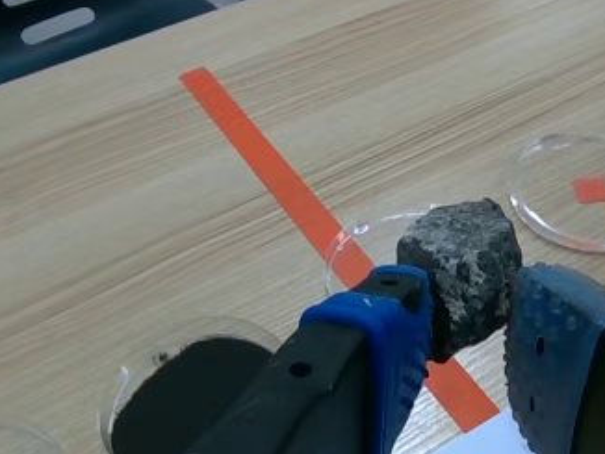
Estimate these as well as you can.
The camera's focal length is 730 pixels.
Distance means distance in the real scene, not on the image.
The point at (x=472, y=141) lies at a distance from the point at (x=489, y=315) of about 30 cm.
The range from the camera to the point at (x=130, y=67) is 53 cm.
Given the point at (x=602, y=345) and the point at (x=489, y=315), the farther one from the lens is the point at (x=489, y=315).
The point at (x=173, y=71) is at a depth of 52 cm.
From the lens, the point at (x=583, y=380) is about 11 cm away.
